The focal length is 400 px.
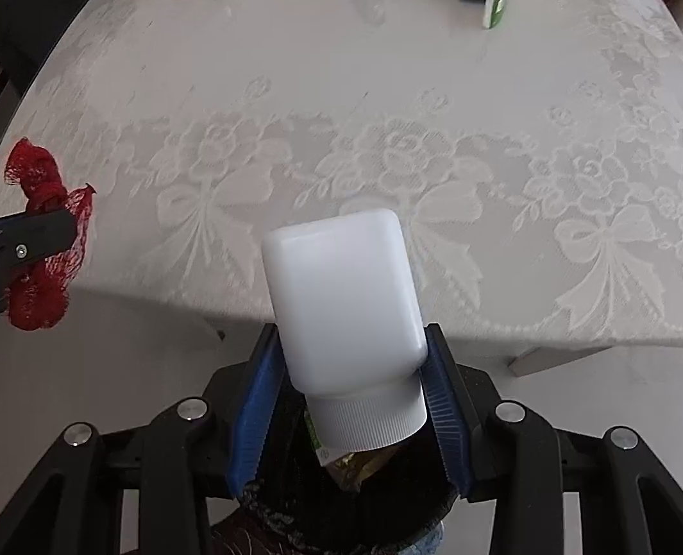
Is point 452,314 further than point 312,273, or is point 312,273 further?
point 452,314

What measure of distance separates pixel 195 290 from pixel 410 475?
1.371ft

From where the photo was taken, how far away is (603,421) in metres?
0.838

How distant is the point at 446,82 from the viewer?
0.879 ft

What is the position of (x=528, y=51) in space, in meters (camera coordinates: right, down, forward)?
(0.161, -0.191, 0.271)

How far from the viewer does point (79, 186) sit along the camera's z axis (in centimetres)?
27.7

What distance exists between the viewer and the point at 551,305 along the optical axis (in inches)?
8.55

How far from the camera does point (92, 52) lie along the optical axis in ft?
1.090

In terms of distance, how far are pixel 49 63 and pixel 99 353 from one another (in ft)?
2.988

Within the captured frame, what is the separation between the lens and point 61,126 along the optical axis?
302 mm

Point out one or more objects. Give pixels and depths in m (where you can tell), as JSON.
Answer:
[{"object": "white plastic bottle", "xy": [339, 295], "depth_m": 0.104}, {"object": "red mesh net bag", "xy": [40, 304]}, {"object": "black-lined trash bin", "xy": [346, 514], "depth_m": 0.478}]

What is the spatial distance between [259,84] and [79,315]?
44.22 inches

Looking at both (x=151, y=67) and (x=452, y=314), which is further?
(x=151, y=67)

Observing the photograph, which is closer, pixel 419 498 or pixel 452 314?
pixel 452 314

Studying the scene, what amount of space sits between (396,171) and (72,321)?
48.14 inches

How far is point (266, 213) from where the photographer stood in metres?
0.251

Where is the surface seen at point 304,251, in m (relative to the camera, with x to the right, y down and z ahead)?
(-0.010, -0.007, 0.104)

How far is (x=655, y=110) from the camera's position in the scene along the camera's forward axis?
0.804 ft
